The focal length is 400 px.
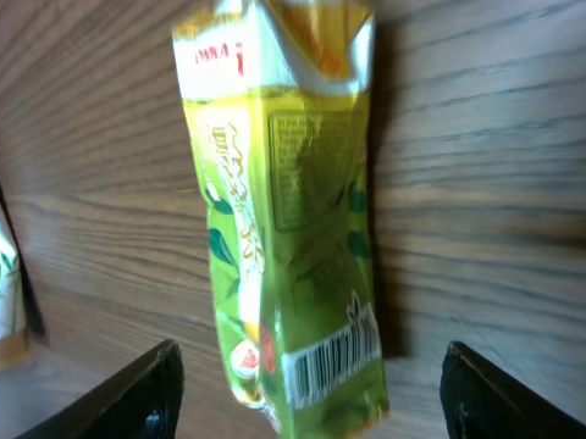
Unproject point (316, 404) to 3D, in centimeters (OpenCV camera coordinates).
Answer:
(0.7, 5.5, 11.7)

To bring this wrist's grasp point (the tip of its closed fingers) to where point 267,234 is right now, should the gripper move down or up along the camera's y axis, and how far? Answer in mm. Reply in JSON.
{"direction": "up", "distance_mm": 30}

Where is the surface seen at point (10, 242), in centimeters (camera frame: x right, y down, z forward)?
(-23.1, 1.9, 33.2)

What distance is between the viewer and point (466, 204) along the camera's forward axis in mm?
120

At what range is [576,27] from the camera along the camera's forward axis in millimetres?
93

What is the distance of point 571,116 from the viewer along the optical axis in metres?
0.099

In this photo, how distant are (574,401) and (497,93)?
0.314ft

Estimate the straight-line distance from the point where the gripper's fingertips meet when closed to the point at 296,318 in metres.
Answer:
0.019

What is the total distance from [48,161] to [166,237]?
120 millimetres

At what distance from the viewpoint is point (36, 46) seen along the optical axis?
0.787ft

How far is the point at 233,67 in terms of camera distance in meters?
0.102

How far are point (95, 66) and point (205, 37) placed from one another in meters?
0.135

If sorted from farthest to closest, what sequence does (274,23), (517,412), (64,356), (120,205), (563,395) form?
1. (64,356)
2. (120,205)
3. (563,395)
4. (274,23)
5. (517,412)

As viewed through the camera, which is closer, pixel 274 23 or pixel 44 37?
pixel 274 23

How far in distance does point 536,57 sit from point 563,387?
0.319 ft

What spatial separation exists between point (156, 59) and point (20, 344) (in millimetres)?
294

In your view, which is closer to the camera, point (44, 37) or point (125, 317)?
point (44, 37)

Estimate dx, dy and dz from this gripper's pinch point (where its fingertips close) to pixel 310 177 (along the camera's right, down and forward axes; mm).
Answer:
(1, -46, 14)

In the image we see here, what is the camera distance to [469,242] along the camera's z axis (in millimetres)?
122

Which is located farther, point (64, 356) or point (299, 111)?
point (64, 356)

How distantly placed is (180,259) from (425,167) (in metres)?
0.139

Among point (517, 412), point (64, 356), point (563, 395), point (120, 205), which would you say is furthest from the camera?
point (64, 356)

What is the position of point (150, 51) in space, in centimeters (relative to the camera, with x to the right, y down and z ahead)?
(-6.5, -7.7, 18.4)

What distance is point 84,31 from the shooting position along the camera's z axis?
20.9cm

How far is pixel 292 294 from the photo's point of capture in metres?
0.111

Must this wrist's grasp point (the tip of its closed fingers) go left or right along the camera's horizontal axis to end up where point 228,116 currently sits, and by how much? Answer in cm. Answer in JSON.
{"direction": "left", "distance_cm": 2.1}

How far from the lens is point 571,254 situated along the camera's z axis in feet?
0.349
